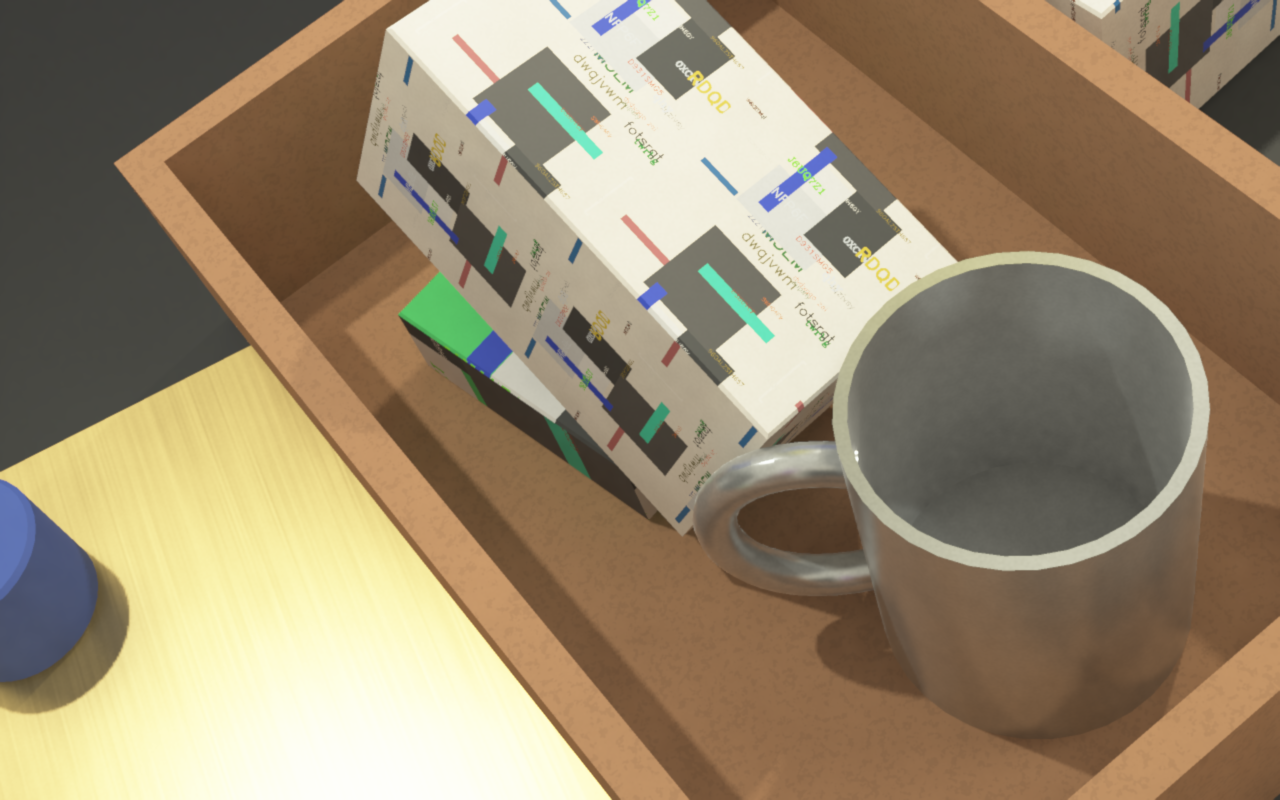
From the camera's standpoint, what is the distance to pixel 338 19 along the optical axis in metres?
0.495

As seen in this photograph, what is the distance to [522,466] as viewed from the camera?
0.494 metres

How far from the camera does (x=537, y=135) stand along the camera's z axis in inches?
15.70

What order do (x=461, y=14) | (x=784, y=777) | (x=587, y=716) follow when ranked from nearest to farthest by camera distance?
(x=587, y=716) < (x=461, y=14) < (x=784, y=777)

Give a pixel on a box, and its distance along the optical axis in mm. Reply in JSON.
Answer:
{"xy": [638, 220], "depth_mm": 397}

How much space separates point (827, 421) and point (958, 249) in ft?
0.207

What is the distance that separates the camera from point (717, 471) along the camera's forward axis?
0.394m

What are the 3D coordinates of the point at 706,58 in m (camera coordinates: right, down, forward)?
(0.015, -0.078, 0.416)

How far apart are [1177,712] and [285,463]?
0.267 metres

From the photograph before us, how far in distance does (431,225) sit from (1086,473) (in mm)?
173

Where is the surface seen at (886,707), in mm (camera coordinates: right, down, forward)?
(59, 74, 437)

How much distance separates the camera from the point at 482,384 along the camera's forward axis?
49.0 centimetres

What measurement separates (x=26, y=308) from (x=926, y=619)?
1.048 feet

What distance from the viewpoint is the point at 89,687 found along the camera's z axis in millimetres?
492

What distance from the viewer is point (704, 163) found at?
406 mm

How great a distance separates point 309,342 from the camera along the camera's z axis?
0.440 metres

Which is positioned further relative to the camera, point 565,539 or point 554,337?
point 565,539
